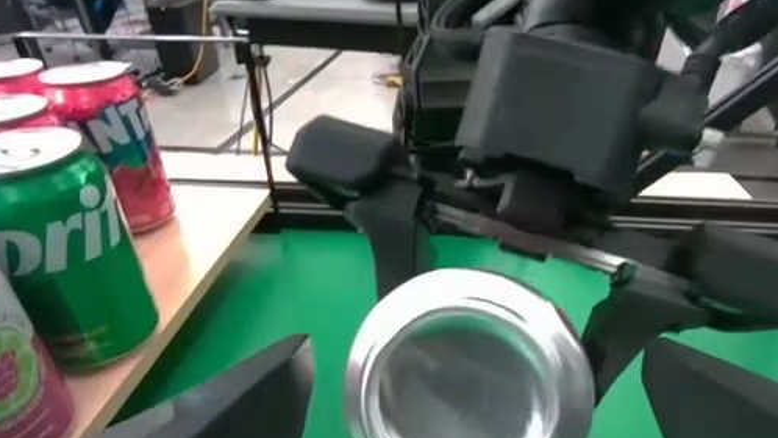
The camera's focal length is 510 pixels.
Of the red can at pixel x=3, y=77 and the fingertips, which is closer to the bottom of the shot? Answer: The fingertips.
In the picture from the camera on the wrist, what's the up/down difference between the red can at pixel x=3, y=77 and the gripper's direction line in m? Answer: Up: 0.062 m.
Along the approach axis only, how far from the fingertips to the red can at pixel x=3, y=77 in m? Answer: ~0.276 m.
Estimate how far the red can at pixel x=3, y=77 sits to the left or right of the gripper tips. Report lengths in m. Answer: Left: 0.311 m.
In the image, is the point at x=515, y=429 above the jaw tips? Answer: No.
